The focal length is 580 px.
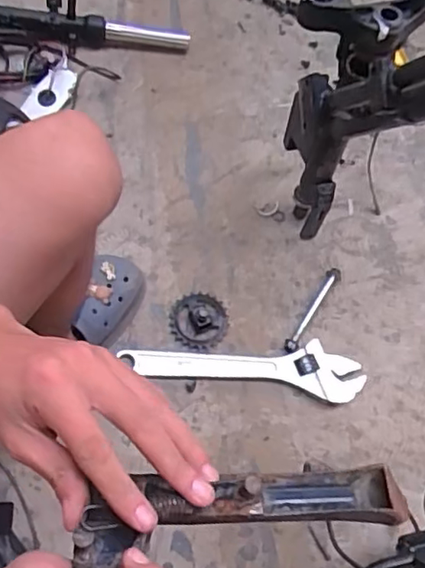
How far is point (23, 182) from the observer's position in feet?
1.350

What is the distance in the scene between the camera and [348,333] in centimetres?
90.6

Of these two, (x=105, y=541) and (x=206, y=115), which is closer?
(x=105, y=541)

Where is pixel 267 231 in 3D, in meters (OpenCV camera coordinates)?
(0.084, -0.081, 0.946)

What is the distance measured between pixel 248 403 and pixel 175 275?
8.65 inches

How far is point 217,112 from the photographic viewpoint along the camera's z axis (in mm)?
1003

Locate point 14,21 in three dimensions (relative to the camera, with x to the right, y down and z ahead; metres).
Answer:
(-0.333, -0.438, 0.976)

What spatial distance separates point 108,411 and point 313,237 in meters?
0.701

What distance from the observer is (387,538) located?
31.62 inches

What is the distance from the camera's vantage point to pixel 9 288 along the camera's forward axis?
43.5 cm

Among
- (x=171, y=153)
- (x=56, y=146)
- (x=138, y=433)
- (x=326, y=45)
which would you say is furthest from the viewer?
(x=326, y=45)

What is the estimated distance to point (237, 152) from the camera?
0.985 meters

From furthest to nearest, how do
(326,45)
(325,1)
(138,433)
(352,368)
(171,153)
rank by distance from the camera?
1. (326,45)
2. (171,153)
3. (352,368)
4. (325,1)
5. (138,433)

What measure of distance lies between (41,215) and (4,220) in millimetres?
27

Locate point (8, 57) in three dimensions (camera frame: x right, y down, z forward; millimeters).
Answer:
(-347, -382, 984)

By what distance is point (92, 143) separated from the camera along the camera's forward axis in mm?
435

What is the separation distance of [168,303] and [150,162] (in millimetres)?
238

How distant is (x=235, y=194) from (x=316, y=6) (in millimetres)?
357

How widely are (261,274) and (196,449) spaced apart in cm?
63.0

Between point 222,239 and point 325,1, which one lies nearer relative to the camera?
point 325,1

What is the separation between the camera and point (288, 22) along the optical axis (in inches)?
42.89

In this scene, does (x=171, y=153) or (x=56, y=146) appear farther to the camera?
(x=171, y=153)

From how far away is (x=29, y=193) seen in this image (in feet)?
1.346
